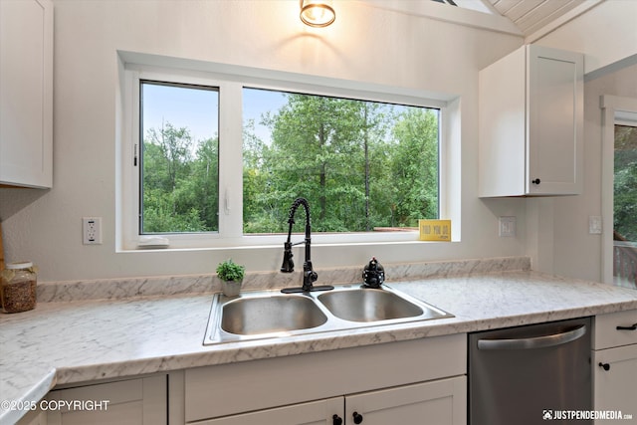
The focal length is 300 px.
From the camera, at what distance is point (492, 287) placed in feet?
4.96

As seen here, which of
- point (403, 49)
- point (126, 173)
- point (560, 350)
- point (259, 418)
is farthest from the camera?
point (403, 49)

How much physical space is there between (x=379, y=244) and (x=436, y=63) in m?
1.13

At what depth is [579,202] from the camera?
2.08 m

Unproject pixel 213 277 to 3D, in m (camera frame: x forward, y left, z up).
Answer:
(1.41, 0.49, -0.30)

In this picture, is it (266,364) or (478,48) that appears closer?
(266,364)

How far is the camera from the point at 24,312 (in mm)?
1104

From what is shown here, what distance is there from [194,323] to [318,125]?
1.23 metres

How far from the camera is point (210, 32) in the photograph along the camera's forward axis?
142 centimetres

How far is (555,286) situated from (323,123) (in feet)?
4.91

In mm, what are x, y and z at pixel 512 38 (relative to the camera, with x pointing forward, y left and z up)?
(1936, -1252, 1126)

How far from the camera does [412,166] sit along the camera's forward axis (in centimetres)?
194

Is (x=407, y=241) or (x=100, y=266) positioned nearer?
(x=100, y=266)

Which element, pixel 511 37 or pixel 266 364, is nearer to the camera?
pixel 266 364

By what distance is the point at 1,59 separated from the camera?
3.05ft

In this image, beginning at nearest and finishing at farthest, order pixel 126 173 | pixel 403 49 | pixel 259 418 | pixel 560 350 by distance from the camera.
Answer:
1. pixel 259 418
2. pixel 560 350
3. pixel 126 173
4. pixel 403 49

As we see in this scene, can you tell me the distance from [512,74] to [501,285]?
113 cm

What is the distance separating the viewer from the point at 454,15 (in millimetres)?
1802

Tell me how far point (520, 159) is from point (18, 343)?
6.99 ft

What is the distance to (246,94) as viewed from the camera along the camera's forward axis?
164 cm

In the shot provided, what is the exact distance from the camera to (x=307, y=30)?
155 centimetres

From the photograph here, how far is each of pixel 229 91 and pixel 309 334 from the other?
1.28 m

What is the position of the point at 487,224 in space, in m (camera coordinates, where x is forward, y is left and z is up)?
(1.87, -1.05, -0.07)
